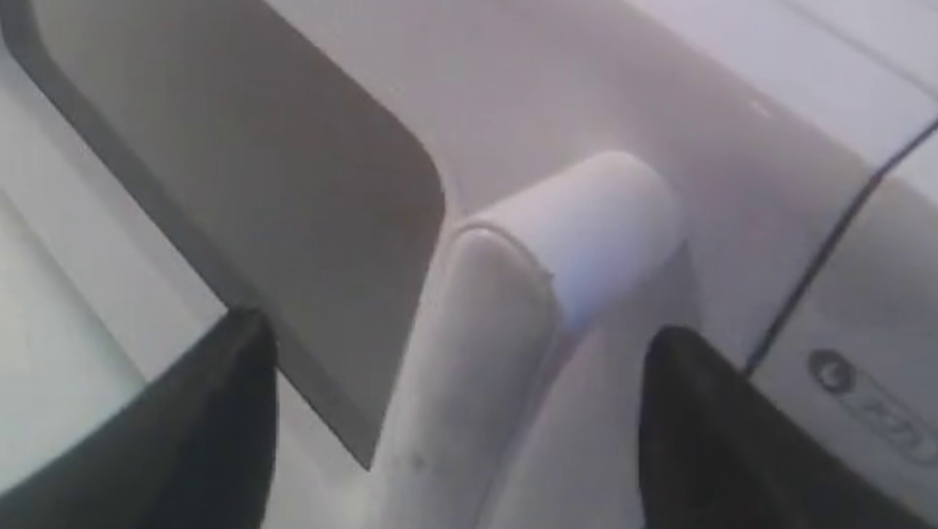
I want to know how far the handle at <515, 391> is from the camera. Answer in centimetres. Round it. Answer in JSON.
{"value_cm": 13}
